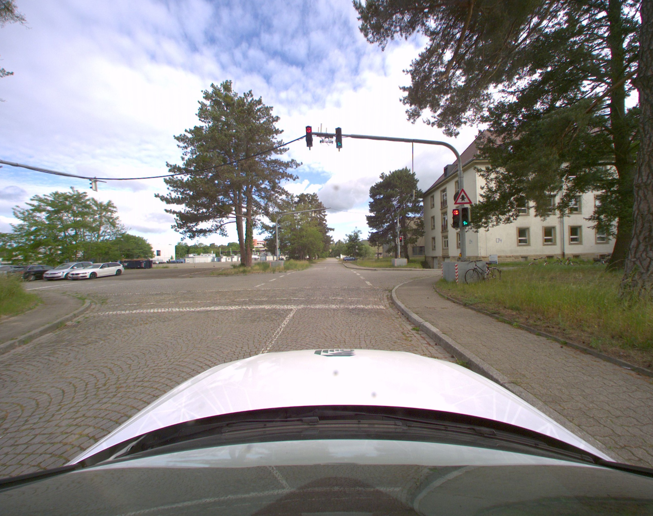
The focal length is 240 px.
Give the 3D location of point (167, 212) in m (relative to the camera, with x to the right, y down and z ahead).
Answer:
(-14.48, -3.86, 21.57)

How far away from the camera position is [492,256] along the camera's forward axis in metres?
25.9

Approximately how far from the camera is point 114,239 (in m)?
34.2

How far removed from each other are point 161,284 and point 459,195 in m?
18.4

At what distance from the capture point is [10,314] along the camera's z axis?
22.8ft

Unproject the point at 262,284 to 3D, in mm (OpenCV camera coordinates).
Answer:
(-3947, 1597, 14073)

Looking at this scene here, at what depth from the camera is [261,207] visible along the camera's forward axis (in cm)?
3278

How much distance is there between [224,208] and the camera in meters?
22.6

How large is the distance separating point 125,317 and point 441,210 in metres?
39.3

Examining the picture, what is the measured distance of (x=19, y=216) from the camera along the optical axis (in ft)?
86.2

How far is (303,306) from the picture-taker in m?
7.62

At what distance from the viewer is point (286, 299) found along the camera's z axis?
884 centimetres

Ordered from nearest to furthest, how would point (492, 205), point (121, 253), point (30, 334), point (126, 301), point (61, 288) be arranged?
point (30, 334) < point (126, 301) < point (492, 205) < point (61, 288) < point (121, 253)

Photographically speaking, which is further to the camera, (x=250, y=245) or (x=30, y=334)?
(x=250, y=245)

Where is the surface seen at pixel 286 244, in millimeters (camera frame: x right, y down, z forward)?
(-11240, -3040, 60834)

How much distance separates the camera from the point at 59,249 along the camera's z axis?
1095 inches

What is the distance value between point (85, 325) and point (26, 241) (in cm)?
3365

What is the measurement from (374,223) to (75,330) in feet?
131

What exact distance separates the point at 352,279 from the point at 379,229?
2832cm

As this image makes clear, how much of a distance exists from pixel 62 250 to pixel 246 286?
29837 mm

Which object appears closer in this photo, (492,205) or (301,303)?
(301,303)

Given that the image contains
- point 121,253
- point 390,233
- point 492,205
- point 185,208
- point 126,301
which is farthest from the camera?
point 390,233

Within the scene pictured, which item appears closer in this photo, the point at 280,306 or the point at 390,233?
the point at 280,306
